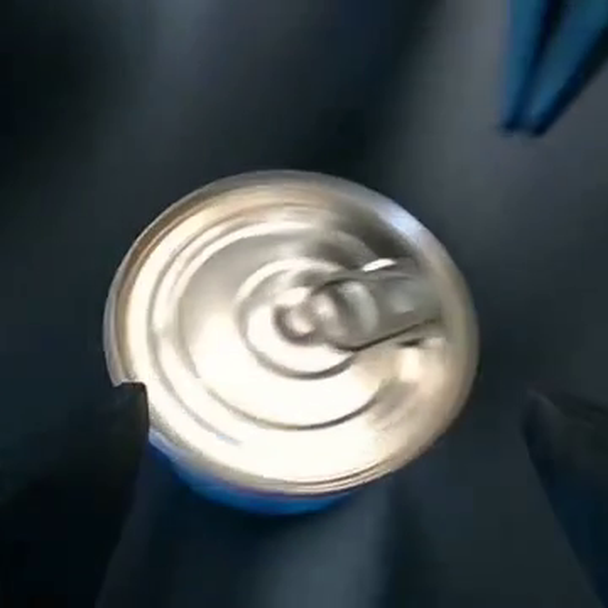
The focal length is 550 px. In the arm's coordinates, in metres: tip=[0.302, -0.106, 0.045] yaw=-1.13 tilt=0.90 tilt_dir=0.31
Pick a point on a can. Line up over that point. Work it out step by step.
Can: pixel (293, 331)
Going straight down, the gripper lands at: (325, 426)
Offset right in the image ≈ -0.007 m
Offset up in the image ≈ 0.022 m
Image right, in the arm's axes = (cos(yaw), sin(yaw)) = (cos(-1.13), sin(-1.13)) = (0.427, -0.904)
Image up, in the arm's axes = (-sin(yaw), cos(yaw)) = (0.904, 0.427)
Move = offset right * image right + offset up * image up = -0.007 * (0.427, -0.904) + 0.022 * (0.904, 0.427) = (0.017, 0.016) m
New position = tip + move = (0.302, -0.106) + (0.017, 0.016) = (0.319, -0.090) m
Length of the move = sqrt(0.017^2 + 0.016^2) = 0.023 m
Lined up already (within 0.02 m)? 0.023 >= 0.02, so no
